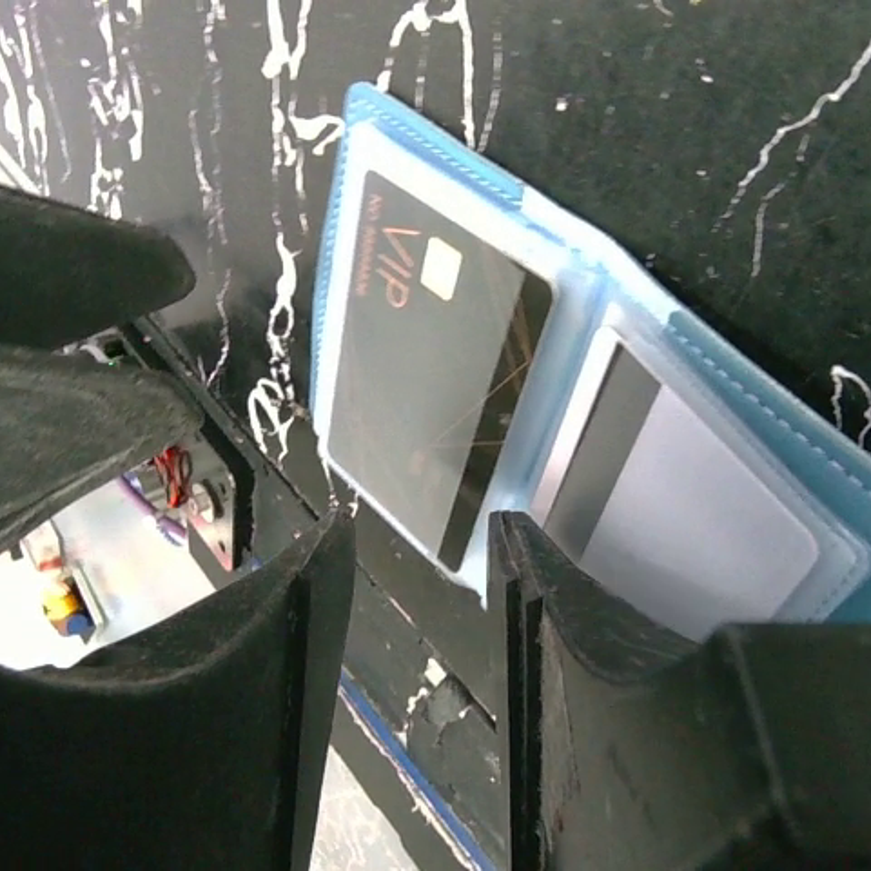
1. are your jaws left of the card holder seen at (507, 367)?
yes
2. Is the gripper's alignment error with respect to the black credit card seen at (443, 316) at most 1.3 cm?
no
